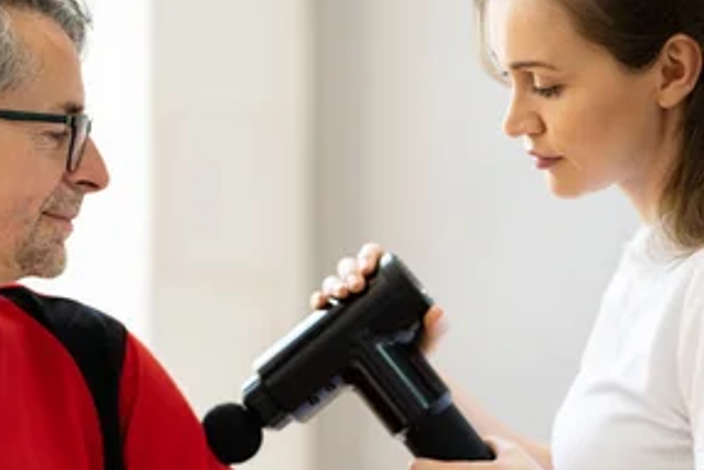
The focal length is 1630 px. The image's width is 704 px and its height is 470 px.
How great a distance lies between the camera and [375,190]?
318 cm

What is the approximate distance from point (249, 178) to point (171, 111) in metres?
0.22

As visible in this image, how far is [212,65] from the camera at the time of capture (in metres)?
2.97

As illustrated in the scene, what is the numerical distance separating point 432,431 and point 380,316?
4.9 inches

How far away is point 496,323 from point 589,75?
4.73 feet

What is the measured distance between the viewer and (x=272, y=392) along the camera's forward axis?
1634mm

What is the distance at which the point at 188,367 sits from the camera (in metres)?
2.92

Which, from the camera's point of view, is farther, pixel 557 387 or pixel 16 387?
pixel 557 387

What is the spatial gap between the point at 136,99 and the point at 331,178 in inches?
19.3

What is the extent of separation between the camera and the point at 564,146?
1.59m

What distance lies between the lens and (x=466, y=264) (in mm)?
3022

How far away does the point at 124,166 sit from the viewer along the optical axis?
9.56 ft

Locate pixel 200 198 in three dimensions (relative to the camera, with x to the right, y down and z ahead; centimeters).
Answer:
(-27, -7, 295)

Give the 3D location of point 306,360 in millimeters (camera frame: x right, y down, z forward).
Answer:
(-46, 125, 1628)

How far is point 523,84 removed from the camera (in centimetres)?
161

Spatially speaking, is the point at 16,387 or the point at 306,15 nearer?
the point at 16,387

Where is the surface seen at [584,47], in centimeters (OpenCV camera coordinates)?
(22, -18, 155)

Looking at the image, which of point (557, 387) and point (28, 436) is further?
point (557, 387)

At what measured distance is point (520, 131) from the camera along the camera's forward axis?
1.61 metres

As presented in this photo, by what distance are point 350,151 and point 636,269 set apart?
5.38 ft

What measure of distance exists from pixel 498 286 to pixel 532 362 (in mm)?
154
